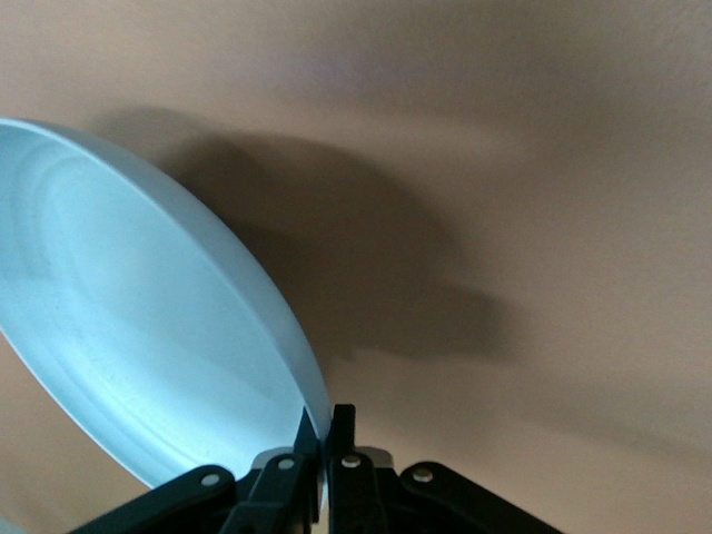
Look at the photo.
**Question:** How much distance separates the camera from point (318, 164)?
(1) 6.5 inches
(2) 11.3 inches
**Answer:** 1

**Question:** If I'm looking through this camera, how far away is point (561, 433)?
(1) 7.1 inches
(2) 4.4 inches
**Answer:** 1

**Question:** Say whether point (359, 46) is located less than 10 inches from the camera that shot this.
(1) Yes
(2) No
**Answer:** 1

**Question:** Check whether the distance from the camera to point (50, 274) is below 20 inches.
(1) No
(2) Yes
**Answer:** 2

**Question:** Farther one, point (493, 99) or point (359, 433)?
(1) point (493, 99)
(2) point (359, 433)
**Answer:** 2

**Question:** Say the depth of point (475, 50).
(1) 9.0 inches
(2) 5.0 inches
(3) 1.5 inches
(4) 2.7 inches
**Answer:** 2

